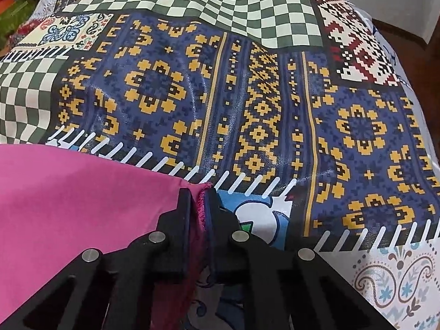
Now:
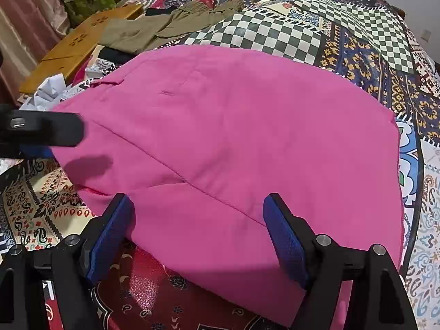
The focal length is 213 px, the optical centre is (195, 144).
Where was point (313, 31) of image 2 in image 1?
[57, 56]
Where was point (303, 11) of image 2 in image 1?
[70, 19]
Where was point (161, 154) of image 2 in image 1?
out of view
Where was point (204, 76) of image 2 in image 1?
out of view
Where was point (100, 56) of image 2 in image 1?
out of view
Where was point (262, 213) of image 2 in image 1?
out of view
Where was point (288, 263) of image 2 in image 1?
on the gripper
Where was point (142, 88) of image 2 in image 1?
out of view
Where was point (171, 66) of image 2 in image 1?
out of view
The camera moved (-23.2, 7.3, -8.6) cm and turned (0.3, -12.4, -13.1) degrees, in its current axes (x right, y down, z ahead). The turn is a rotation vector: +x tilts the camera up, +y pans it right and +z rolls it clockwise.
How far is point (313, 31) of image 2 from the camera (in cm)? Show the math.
Match in image 1: (57, 56)
Lens distortion: too large to triangulate
Depth: about 23.8 cm
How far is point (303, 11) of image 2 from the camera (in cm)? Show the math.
Match in image 1: (70, 19)
Lens distortion: too large to triangulate
Depth: about 26.3 cm
